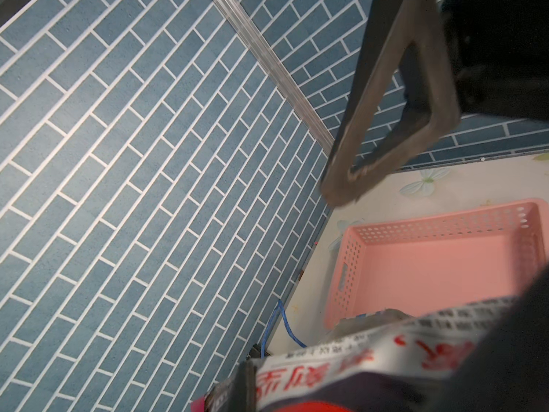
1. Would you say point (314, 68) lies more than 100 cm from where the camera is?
No
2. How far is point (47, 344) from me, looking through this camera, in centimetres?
40.1 cm
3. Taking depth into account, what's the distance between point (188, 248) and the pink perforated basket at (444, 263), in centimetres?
56.4 cm
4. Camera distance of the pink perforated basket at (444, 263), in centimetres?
53.4 cm
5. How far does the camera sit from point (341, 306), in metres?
0.580 m
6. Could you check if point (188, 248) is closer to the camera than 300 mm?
No
